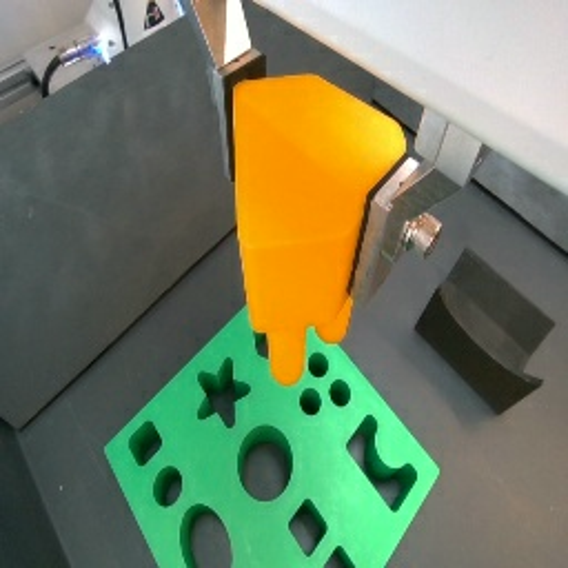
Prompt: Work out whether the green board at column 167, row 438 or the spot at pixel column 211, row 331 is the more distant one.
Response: the spot at pixel column 211, row 331

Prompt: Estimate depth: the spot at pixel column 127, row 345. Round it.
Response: 43 cm

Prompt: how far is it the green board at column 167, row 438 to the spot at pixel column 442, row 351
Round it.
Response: 33 cm

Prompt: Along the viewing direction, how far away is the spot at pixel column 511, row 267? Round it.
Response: 49 cm

